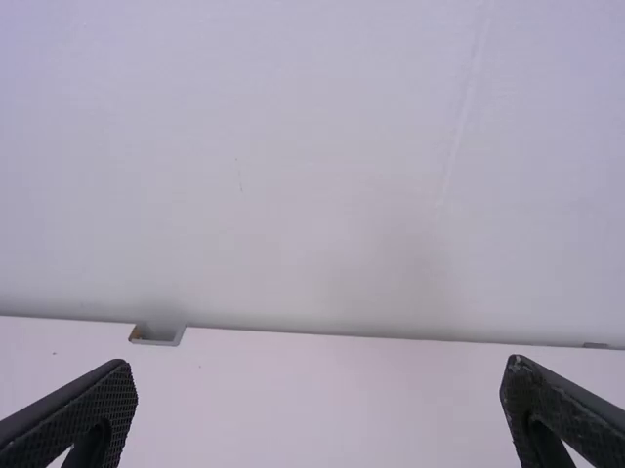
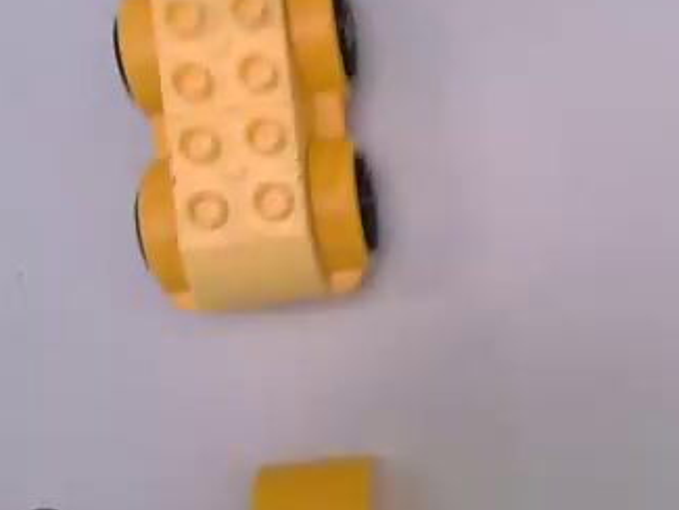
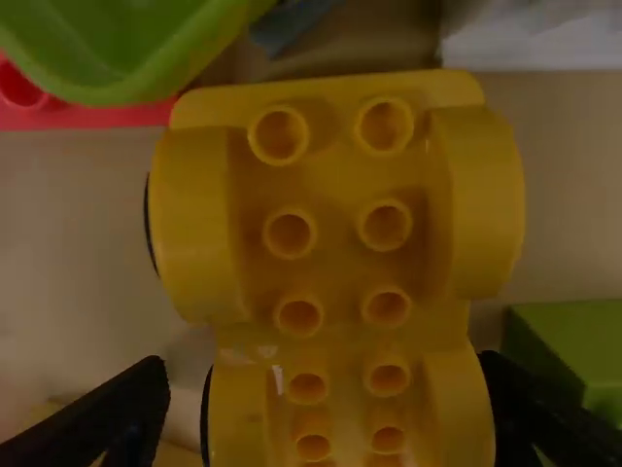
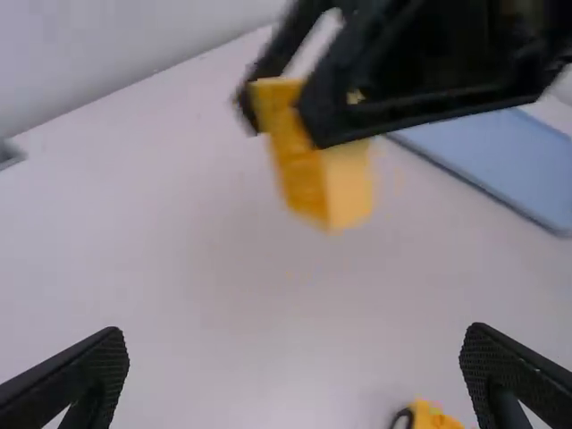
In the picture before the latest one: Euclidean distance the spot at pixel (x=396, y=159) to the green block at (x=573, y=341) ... 5.9 centimetres
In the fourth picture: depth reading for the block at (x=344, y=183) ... 10.2 centimetres
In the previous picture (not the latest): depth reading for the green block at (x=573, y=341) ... 8.1 centimetres
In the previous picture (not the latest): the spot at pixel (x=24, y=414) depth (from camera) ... 10.4 centimetres
